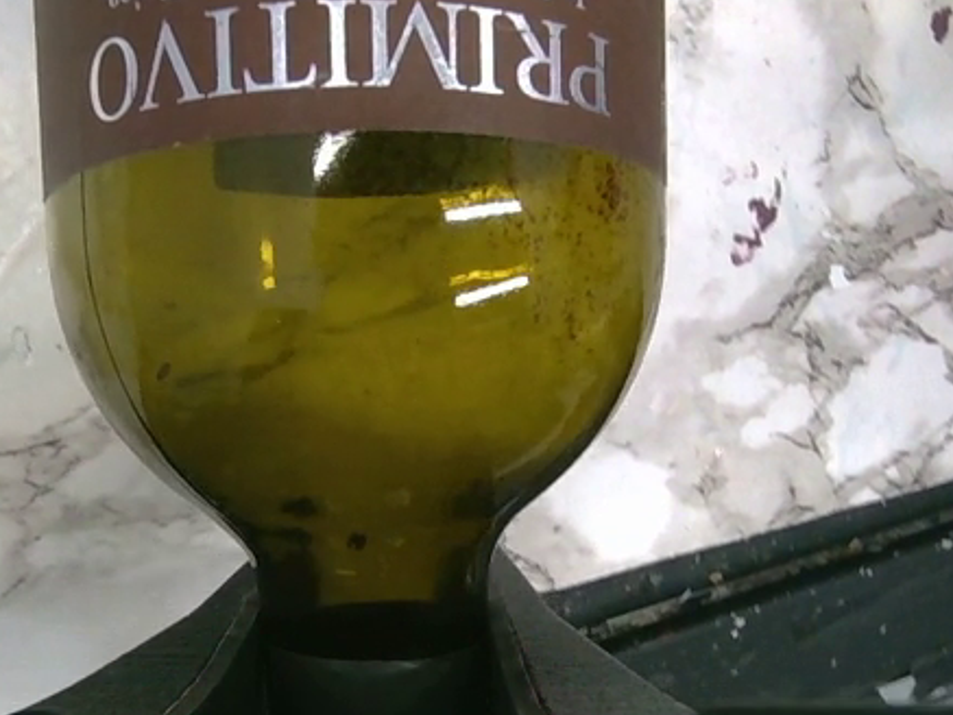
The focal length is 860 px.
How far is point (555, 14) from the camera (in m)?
0.08
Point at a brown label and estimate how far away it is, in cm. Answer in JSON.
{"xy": [186, 29], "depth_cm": 7.9}
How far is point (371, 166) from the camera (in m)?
0.08
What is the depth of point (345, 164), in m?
0.08
